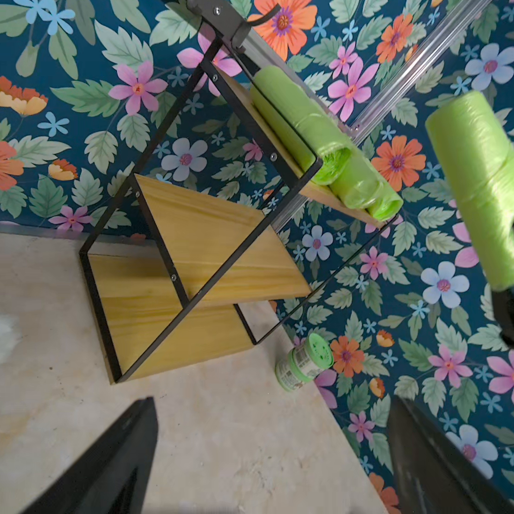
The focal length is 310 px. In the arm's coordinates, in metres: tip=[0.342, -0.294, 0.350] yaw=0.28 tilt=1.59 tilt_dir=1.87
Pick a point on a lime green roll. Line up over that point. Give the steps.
Lime green roll: pixel (356, 186)
Going straight down, the gripper lands: below the picture
Error right in the picture ≈ 0.071 m
Error up in the picture ≈ 0.265 m
Picture right, in the arm's axes = (cos(yaw), sin(yaw)) = (cos(0.28), sin(0.28)) = (0.961, 0.276)
Picture up, in the arm's axes = (-sin(yaw), cos(yaw)) = (-0.276, 0.961)
Move = error right · picture right + error up · picture up = 0.071 · (0.961, 0.276) + 0.265 · (-0.276, 0.961) = (-0.005, 0.274) m
New position = tip + move = (0.342, -0.294) + (-0.005, 0.274) = (0.337, -0.020) m
Distance to move = √((-0.005)² + 0.274²) = 0.274 m
Lined up before moving (within 0.02 m)? 0.274 ≥ 0.02, so no
